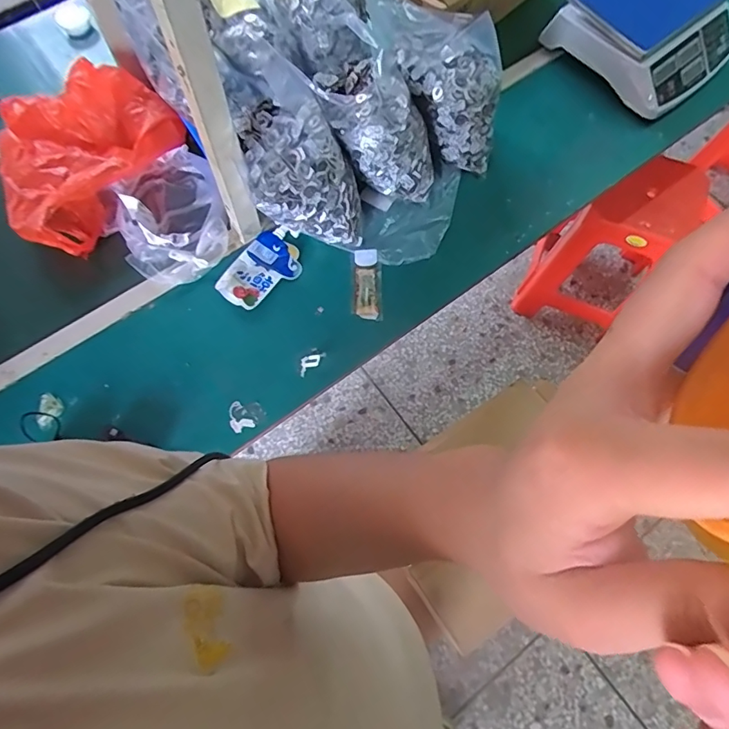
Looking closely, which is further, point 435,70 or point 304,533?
point 435,70

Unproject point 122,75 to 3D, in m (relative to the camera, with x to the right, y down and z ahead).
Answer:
(-0.451, -0.538, 0.900)

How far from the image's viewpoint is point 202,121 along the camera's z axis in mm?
621

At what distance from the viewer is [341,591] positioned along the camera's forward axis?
454 millimetres

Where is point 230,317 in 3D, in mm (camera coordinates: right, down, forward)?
(-225, -79, 814)

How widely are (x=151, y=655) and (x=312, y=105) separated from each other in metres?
0.760

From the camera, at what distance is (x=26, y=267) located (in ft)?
2.805

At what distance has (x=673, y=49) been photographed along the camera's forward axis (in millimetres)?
935

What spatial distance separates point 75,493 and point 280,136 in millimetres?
646

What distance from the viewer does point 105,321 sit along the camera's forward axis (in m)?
0.821

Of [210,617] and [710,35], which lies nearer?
[210,617]

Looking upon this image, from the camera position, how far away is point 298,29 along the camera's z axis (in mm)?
812

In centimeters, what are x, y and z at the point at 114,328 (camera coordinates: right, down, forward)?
(-41.7, -6.1, 80.6)

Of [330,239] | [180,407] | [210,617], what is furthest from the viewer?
[330,239]

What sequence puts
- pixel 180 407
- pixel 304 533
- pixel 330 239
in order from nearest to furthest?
1. pixel 304 533
2. pixel 180 407
3. pixel 330 239

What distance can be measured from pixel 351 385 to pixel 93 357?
0.908 m

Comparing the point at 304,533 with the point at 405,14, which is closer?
the point at 304,533

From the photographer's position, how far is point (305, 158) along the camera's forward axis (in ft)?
2.405

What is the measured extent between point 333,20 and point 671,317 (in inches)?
34.78

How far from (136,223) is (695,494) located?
3.127 feet

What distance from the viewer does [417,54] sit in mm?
798

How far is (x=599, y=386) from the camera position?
0.439ft

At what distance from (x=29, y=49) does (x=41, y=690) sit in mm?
1298
